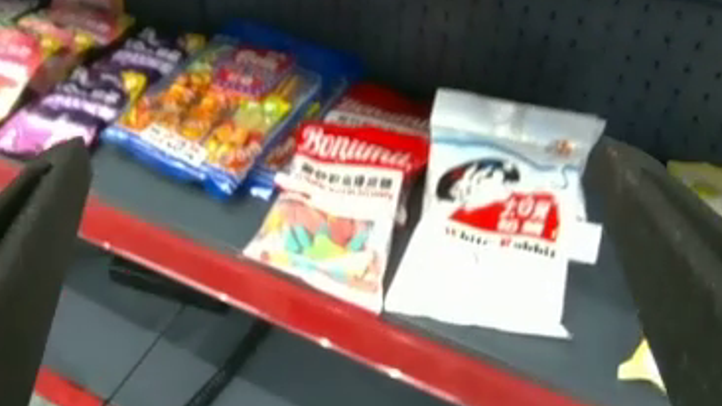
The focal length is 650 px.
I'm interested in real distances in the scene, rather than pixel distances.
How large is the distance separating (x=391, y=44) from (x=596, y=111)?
8.63 inches

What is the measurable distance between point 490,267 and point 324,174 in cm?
16.4

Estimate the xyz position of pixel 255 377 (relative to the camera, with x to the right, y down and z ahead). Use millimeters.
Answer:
(-149, 248, 918)

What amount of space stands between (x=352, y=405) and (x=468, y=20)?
53.3 cm

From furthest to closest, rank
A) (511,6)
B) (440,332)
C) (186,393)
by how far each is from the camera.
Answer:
(186,393) → (511,6) → (440,332)

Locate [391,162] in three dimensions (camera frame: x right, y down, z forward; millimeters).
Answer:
(27, -35, 583)

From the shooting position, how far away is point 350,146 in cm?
60.1

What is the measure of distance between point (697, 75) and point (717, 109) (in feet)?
0.13

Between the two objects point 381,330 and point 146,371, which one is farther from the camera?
point 146,371

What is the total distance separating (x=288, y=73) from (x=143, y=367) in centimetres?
50.2

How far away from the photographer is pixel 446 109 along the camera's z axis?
0.62 m

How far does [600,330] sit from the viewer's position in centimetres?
53.2

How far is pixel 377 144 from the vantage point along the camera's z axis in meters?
0.60

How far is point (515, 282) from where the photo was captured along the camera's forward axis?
535mm

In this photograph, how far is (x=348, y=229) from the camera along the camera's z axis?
1.837ft

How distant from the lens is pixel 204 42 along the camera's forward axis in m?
0.76

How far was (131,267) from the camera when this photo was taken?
3.237 feet

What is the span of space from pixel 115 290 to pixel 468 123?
0.65 metres

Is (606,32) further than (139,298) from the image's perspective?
No

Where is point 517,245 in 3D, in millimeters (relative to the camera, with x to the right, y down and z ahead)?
(126, 34, 545)

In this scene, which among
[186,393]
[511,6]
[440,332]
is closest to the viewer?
[440,332]

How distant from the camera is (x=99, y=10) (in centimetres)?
82.2

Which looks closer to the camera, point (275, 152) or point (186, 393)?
point (275, 152)
